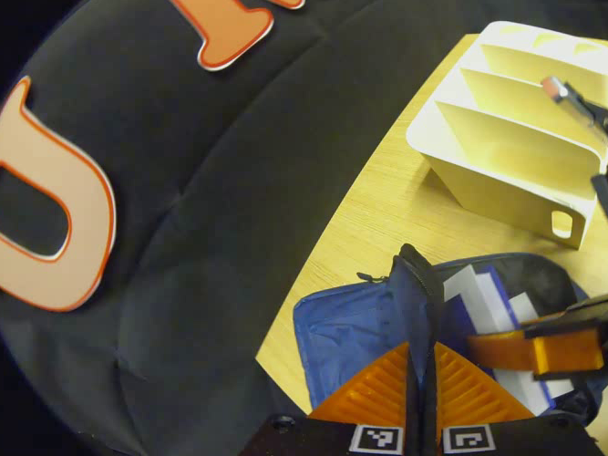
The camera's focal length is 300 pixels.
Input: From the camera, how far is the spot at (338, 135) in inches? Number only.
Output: 21.2
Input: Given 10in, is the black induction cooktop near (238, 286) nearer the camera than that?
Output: not in this picture
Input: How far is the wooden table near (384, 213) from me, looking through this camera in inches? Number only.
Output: 21.2
